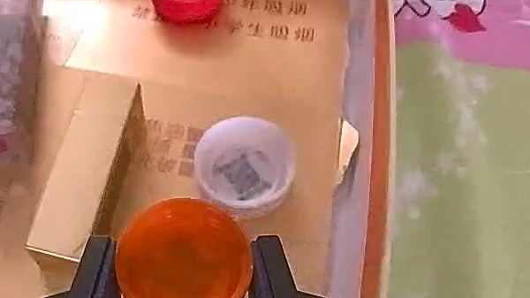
range to the white cap seen at x=243, y=165: 16.2 centimetres
the white cap seen at x=243, y=165 grip opening: 3.0 centimetres
the gold box distance from viewpoint: 15.2 centimetres
the orange cap seen at x=185, y=271 or the cartoon tablecloth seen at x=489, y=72 in front: The orange cap
